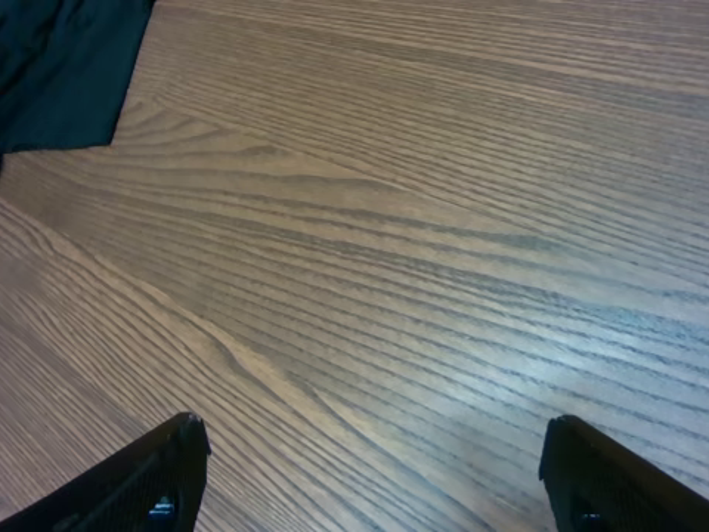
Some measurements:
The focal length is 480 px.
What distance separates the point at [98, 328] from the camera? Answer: The camera is 13.1 inches from the point at [98, 328].
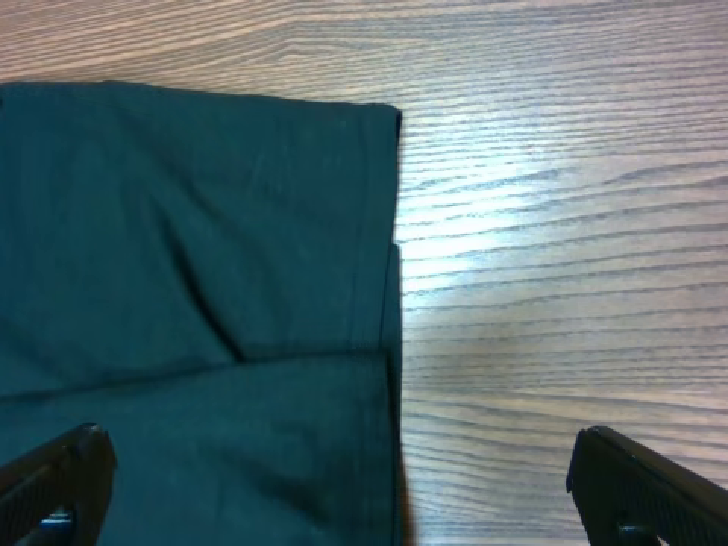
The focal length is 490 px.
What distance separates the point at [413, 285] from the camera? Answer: The camera is 11.2 inches from the point at [413, 285].
